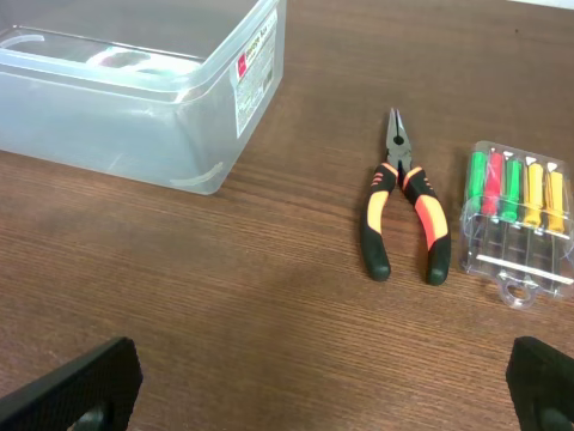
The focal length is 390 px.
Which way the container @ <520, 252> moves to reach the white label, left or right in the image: left.
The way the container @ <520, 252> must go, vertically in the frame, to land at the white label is up.
